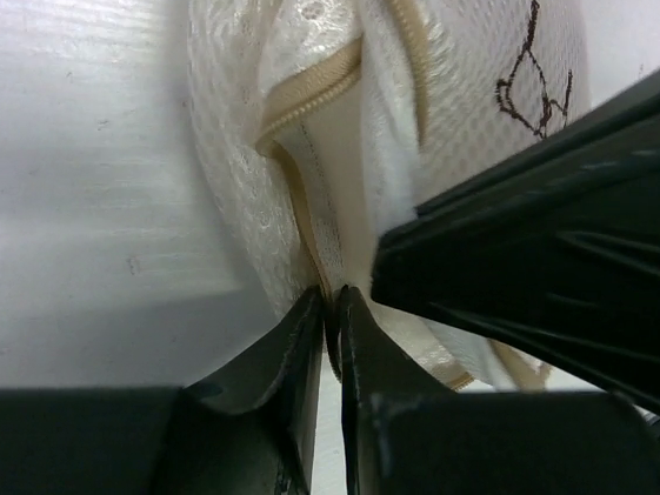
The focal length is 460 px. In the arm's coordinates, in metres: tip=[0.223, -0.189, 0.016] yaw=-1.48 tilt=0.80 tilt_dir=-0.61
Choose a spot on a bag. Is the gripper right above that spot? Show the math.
Bag: pixel (451, 74)
Going straight down, the gripper lands at: (323, 284)
Error right in the picture ≈ 0.016 m
Error up in the picture ≈ 0.068 m
Picture right, in the arm's axes = (cos(yaw), sin(yaw)) = (cos(-1.48), sin(-1.48)) = (0.091, -0.996)
Picture up, in the arm's axes = (-sin(yaw), cos(yaw)) = (0.996, 0.091)
Move = error right * picture right + error up * picture up = 0.016 * (0.091, -0.996) + 0.068 * (0.996, 0.091) = (0.069, -0.010) m
Target = tip + move = (0.223, -0.189) + (0.069, -0.010) = (0.292, -0.199) m
Distance to move = sqrt(0.069^2 + (-0.010)^2) = 0.070 m
Lined up (within 0.02 m)? 0.070 >= 0.02, so no
